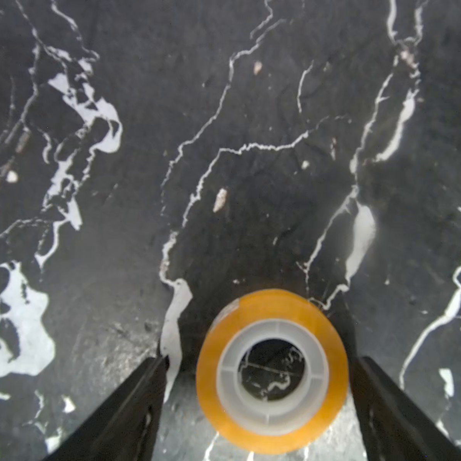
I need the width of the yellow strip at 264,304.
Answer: Just about 53 millimeters.
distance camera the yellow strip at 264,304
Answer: 89 millimeters or so.
